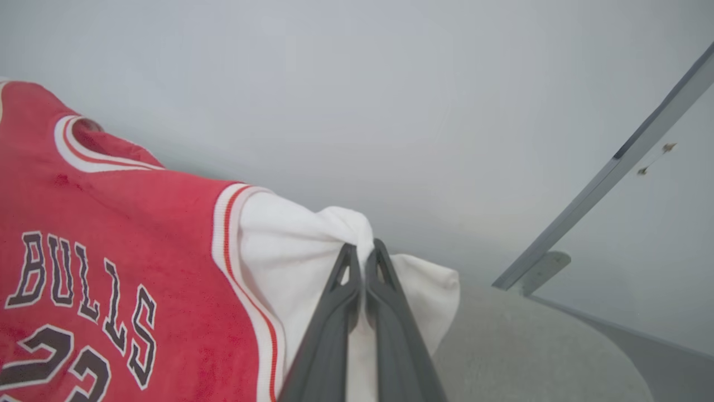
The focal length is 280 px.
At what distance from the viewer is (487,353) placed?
0.799 ft

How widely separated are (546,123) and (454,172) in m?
0.112

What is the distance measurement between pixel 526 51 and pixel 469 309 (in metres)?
0.244

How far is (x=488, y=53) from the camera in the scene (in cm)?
25.0

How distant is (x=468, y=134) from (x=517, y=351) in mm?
225

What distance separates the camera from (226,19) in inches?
11.48

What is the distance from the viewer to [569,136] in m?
0.285

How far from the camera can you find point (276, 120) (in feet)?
1.223

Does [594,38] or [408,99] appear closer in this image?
[594,38]

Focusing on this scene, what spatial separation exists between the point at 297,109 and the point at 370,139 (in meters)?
0.101

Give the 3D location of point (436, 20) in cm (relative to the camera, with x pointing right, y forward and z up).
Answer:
(7.2, 24.2, 16.0)

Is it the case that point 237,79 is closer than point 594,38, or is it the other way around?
point 594,38

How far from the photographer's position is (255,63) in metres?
0.321

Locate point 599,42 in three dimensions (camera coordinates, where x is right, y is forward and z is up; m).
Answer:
(0.205, 0.220, 0.132)

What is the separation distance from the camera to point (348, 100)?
0.324m

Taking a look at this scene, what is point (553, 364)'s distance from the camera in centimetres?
24.3

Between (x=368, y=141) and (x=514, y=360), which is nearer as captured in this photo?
(x=514, y=360)

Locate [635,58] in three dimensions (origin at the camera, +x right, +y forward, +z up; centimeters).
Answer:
(23.9, 22.1, 12.1)

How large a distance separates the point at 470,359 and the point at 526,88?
0.845 feet

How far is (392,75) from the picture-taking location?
0.946ft

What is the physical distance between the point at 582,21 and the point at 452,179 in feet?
0.660
